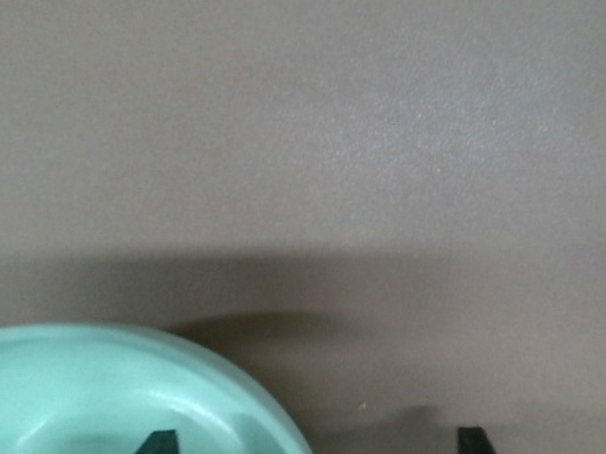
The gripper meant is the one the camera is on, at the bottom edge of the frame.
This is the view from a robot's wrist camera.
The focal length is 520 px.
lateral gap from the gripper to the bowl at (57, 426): left: 0.082 metres
